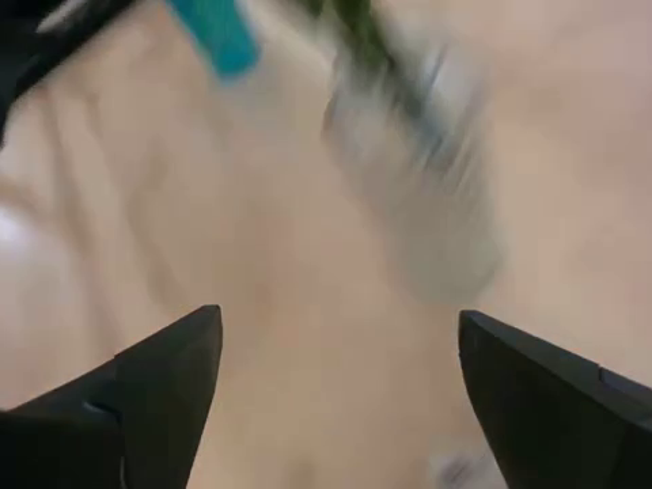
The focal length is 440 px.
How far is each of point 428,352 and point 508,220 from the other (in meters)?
0.083

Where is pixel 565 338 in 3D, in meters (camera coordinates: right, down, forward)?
(0.107, 0.042, 0.202)

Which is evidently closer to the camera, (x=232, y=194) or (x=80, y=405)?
(x=80, y=405)

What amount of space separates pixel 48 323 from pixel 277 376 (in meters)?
0.210

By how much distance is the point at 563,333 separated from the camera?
0.667 ft

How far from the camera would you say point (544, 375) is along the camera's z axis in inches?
2.98

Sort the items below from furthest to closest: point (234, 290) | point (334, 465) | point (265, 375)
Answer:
point (234, 290), point (265, 375), point (334, 465)

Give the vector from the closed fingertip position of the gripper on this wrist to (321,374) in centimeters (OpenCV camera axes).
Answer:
(-0.7, 5.0, 12.3)

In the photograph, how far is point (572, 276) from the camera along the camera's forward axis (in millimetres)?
214

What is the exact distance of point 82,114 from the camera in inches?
18.71

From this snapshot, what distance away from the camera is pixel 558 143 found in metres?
0.251

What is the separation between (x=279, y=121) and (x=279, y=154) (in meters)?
0.034

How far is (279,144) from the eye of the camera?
33.1 centimetres

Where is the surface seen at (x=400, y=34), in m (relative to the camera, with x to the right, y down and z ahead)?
(0.056, -0.161, 0.339)

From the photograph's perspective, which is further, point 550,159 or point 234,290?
point 234,290

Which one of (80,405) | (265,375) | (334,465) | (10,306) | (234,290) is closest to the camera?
(80,405)

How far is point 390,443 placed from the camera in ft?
0.674

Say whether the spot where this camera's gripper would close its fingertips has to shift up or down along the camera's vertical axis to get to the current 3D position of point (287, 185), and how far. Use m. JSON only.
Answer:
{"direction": "up", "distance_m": 0.061}

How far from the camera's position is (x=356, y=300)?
24.7 centimetres

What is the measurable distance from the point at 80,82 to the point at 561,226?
0.545m

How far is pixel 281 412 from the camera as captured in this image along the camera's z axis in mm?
230

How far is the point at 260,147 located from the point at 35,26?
16.0 centimetres

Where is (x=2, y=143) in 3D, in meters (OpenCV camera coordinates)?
(-0.136, -0.042, 0.174)

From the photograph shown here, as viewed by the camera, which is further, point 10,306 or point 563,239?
point 10,306

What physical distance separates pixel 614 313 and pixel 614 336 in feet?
0.035

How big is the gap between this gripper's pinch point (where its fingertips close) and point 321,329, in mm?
139

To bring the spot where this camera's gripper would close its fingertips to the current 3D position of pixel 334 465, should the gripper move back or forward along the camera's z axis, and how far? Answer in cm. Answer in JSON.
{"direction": "forward", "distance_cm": 9.9}
